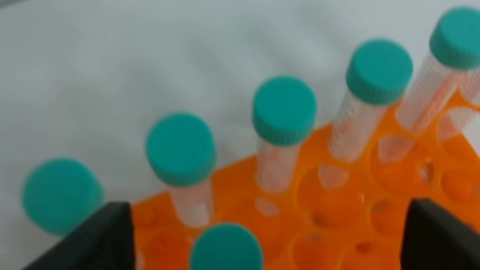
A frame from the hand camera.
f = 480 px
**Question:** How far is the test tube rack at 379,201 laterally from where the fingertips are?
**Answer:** 0.051 metres right

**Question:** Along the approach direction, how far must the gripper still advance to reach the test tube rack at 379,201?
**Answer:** 0.079 metres

